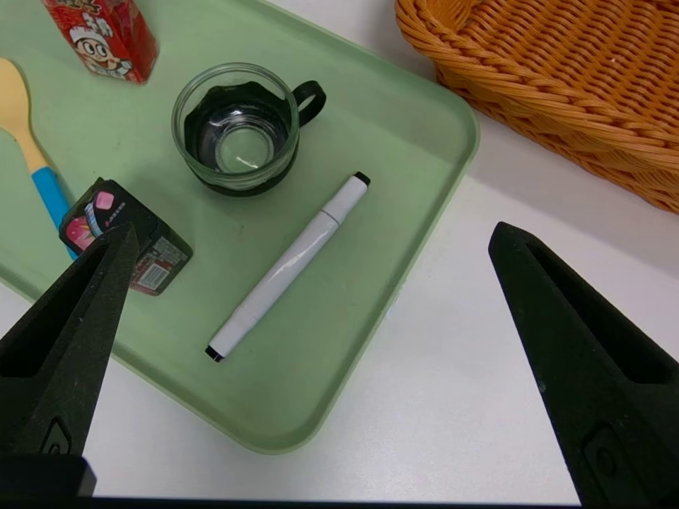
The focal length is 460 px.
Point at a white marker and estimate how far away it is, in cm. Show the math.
Pixel: (327, 221)
Edge pixels: (211, 357), (366, 176)
Apparent span = √((366 − 211)² + (357 − 176)²) = 238 px
Actual span ≈ 15.3 cm
Depth = focal length × actual span ÷ apparent span = 460 × 15.3 ÷ 238 = 29.6 cm
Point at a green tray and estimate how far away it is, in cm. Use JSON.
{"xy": [392, 131], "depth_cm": 32.1}
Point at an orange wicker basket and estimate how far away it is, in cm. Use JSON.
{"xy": [590, 71], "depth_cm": 30.8}
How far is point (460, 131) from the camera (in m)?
0.317
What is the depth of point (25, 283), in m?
0.314
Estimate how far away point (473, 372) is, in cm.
28.7
